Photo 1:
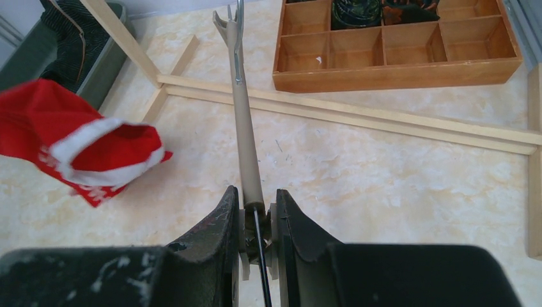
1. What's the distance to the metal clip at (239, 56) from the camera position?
0.210 m
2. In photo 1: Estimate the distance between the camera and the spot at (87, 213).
0.459 m
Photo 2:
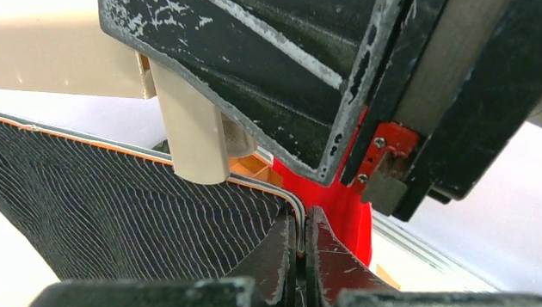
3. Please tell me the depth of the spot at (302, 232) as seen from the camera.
0.119 m
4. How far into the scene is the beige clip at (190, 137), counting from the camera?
0.111 m
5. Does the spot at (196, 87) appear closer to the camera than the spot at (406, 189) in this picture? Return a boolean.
False
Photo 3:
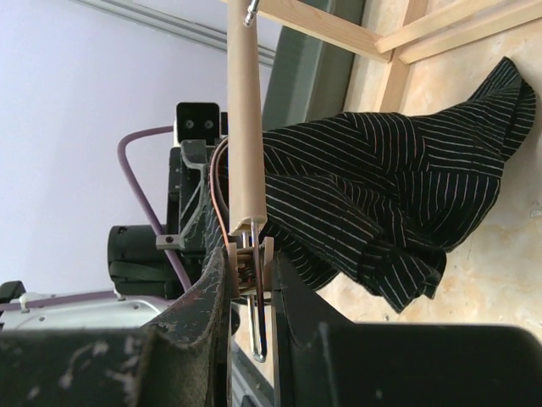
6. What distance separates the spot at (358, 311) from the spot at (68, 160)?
0.687 m
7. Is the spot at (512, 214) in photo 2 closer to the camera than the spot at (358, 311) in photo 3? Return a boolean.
False
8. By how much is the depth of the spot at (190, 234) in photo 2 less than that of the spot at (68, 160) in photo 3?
0.600 m
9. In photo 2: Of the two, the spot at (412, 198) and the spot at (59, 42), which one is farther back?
The spot at (59, 42)
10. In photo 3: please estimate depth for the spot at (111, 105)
0.817 m
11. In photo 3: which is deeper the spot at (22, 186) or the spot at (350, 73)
The spot at (22, 186)
